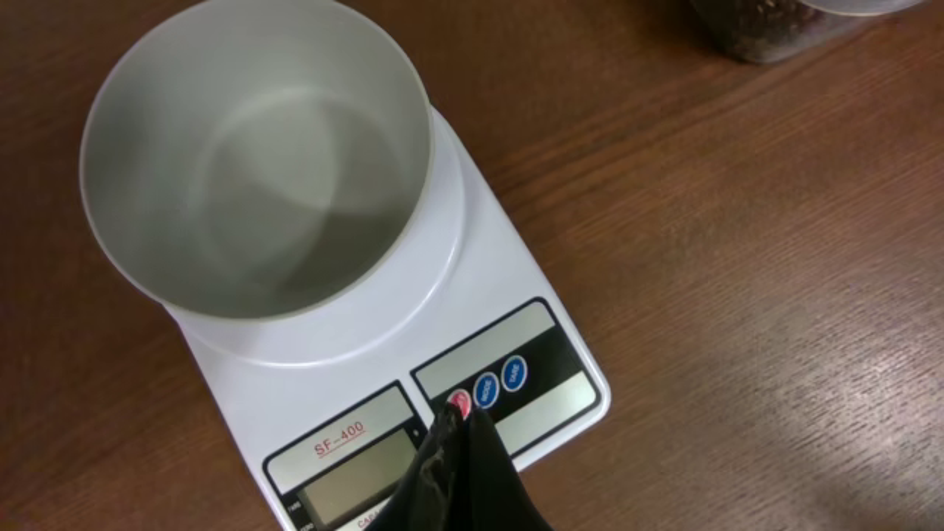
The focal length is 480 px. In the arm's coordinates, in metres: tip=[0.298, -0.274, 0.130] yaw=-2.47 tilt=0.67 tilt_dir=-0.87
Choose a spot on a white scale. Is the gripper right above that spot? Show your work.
White scale: at (332, 378)
Spot straight below the gripper: (474, 401)
Error right in the image ≈ -0.062 m
Error up in the image ≈ 0.009 m
Image right, in the arm's axes = (cos(yaw), sin(yaw)) = (cos(-2.47), sin(-2.47)) = (-0.783, -0.622)
Image up, in the arm's axes = (-sin(yaw), cos(yaw)) = (0.622, -0.783)
Move = error right * image right + error up * image up = -0.062 * (-0.783, -0.622) + 0.009 * (0.622, -0.783) = (0.054, 0.032) m
New position = tip + move = (0.298, -0.274) + (0.054, 0.032) = (0.352, -0.242) m
Distance to move = sqrt(0.054^2 + 0.032^2) = 0.063 m
Lined up (within 0.02 m)? 0.063 >= 0.02, so no
